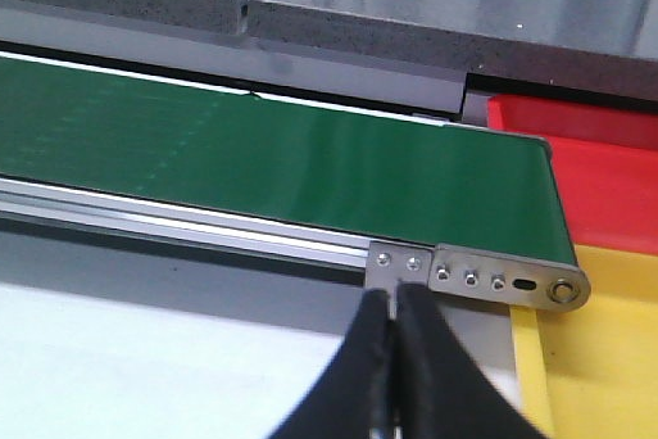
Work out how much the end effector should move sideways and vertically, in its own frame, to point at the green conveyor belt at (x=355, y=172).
25 millimeters to the left, 68 millimeters down

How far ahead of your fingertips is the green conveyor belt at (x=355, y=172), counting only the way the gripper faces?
256 millimeters

